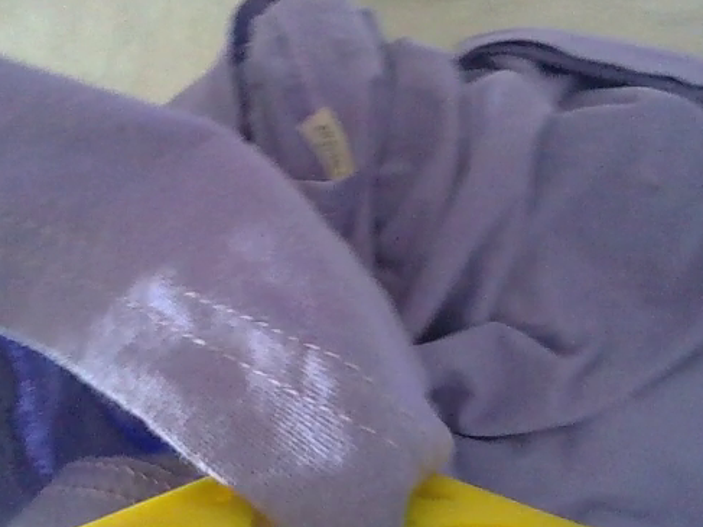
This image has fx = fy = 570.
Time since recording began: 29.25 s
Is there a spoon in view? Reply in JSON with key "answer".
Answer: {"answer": "no"}
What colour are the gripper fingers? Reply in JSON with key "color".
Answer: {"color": "yellow"}
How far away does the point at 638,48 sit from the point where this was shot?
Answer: 26.3 centimeters
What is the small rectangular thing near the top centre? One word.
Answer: Label
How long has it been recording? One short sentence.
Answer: It has been recording for 29.25 seconds.
